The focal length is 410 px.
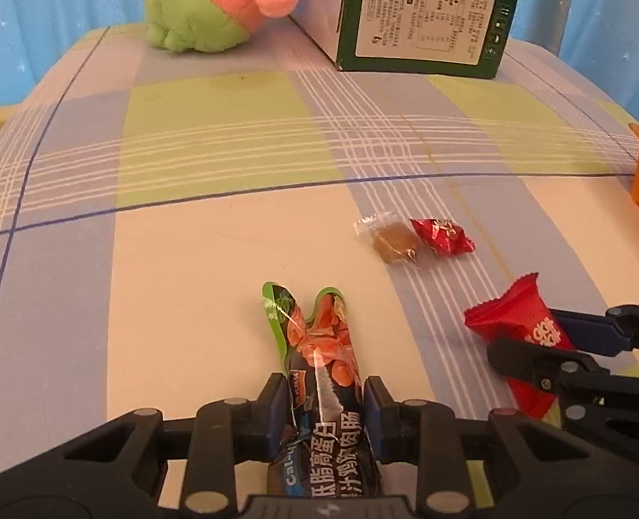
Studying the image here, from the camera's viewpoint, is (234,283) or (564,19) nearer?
(234,283)

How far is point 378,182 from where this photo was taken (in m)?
0.270

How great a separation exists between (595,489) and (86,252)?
24.4 cm

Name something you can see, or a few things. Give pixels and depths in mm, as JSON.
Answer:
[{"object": "plaid cloth", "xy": [207, 156], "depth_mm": 271}]

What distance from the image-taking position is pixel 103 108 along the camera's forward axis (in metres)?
0.309

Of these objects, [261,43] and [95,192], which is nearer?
[95,192]

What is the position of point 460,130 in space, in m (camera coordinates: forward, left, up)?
(0.330, -0.121, 0.112)

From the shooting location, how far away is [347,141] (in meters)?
0.298

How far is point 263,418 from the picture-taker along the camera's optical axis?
100 millimetres

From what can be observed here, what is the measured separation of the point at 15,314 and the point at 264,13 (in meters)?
0.329

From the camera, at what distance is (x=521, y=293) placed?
0.177 meters

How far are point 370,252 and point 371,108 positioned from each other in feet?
0.542

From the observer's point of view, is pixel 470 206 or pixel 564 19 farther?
pixel 564 19

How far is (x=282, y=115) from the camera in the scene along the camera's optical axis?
313 mm

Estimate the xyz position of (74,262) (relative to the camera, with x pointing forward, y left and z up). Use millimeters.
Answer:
(203, 137, 0)

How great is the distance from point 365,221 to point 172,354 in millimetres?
131

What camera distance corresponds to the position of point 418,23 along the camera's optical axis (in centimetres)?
36.1

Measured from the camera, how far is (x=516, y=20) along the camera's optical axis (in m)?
0.645
